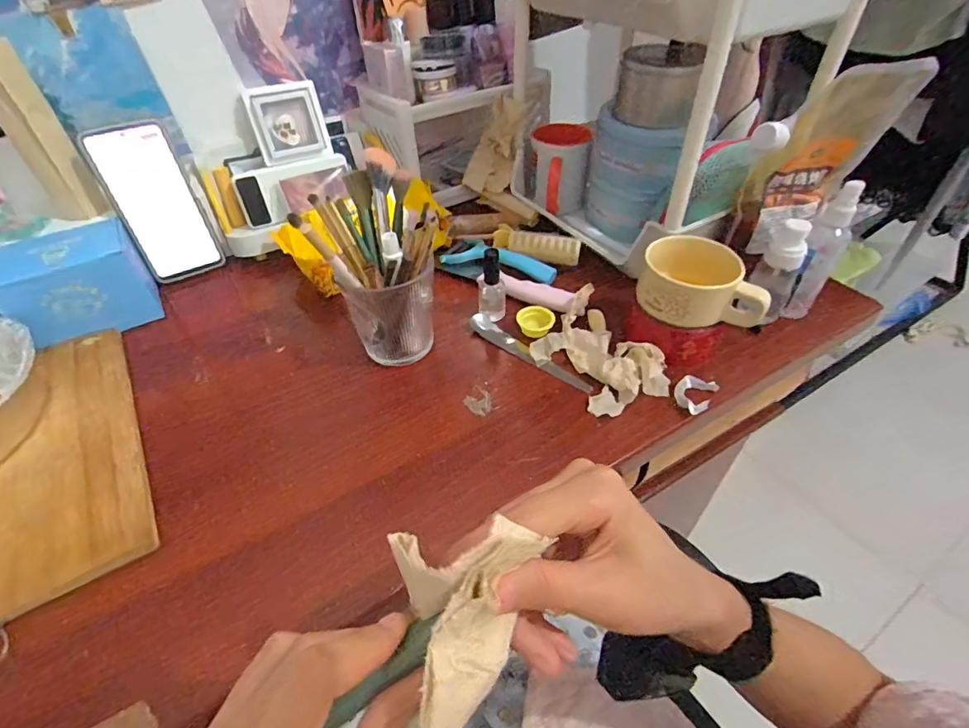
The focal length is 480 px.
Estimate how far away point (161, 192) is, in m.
0.546
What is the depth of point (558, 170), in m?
0.601
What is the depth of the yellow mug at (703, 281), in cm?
44.4
